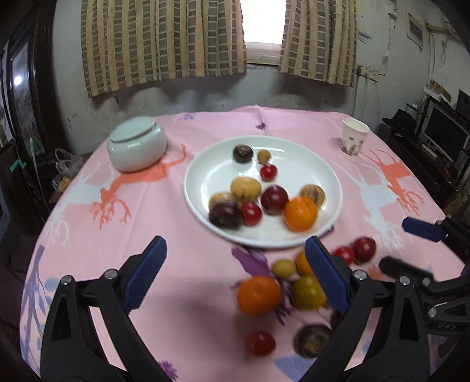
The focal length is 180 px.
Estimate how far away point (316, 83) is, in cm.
86.5
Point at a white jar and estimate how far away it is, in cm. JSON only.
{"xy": [137, 142], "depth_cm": 30.7}
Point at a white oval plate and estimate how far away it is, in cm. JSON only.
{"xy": [211, 173], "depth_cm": 32.2}
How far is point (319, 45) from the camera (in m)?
0.595
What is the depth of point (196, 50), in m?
0.595
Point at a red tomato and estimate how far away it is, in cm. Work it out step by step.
Location: (252, 212)
Edges: (250, 201), (253, 225)
Span in pixels = sqrt((253 - 250)**2 + (225 - 201)**2) = 24 px
Physical span ~ 3.1 cm
Distance from the camera = focal length * physical span / span in pixels = 180 * 3.1 / 24 = 23.2 cm
